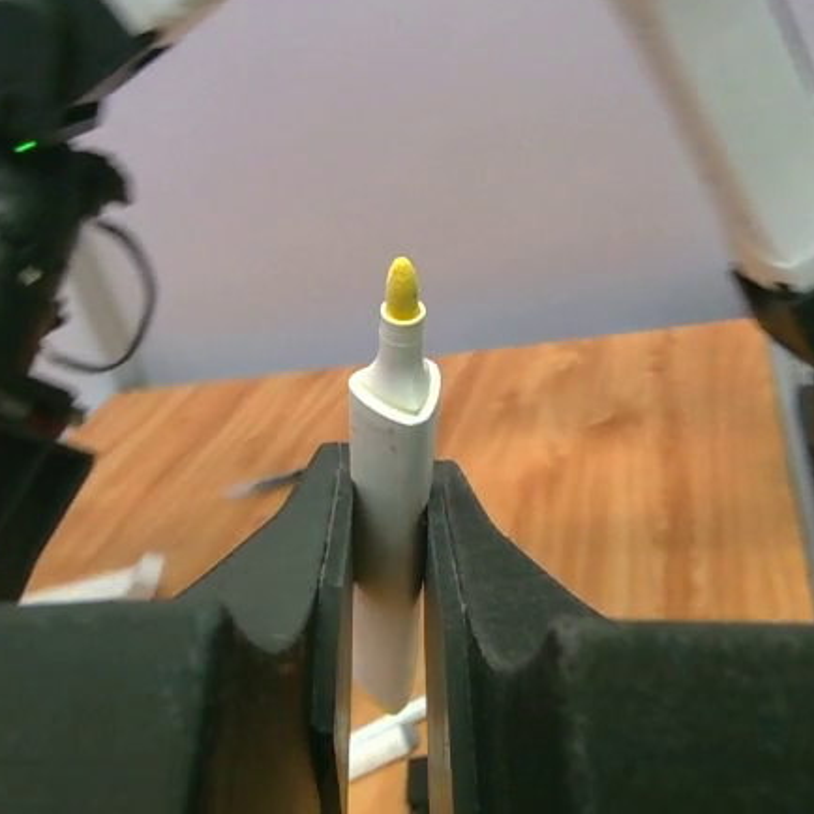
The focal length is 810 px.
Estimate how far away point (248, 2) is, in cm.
76.7
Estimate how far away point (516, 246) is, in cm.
80.0
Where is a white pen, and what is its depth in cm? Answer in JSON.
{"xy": [396, 387], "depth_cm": 10.6}
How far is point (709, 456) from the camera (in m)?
0.53
